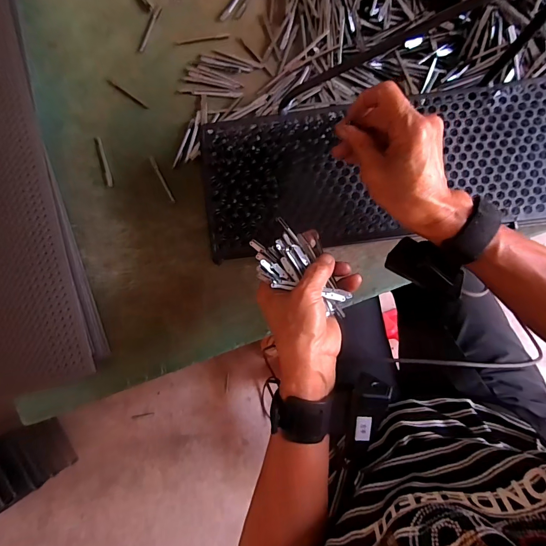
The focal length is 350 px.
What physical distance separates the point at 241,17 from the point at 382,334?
462 mm

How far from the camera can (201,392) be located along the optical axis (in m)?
1.01

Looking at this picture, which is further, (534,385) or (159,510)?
(159,510)

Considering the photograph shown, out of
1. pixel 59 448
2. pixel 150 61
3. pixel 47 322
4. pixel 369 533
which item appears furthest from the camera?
pixel 59 448

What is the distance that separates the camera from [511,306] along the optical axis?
30.0 centimetres

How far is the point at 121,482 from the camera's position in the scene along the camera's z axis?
99.7 cm

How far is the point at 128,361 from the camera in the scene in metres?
0.43

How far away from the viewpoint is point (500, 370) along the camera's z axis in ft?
1.43

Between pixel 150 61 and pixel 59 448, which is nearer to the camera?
pixel 150 61

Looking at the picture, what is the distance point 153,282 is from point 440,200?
330 millimetres

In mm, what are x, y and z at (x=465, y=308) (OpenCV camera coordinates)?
(249, 47, 458)

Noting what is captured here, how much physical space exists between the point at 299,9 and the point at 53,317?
47.8 centimetres

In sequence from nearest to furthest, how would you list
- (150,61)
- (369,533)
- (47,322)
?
(369,533) → (47,322) → (150,61)

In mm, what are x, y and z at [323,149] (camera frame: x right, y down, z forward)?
(51, -125, 357)

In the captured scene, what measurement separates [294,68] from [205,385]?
837 mm

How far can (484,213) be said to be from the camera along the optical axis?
0.29 m

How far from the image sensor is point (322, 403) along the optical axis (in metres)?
0.29

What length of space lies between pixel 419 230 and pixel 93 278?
14.94 inches

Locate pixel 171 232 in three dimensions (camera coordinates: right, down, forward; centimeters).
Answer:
(-12.7, -5.0, 44.4)

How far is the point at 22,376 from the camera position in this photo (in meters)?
0.42

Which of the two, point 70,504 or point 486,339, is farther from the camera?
point 70,504

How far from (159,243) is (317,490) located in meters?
0.32

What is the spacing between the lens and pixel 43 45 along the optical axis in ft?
1.55
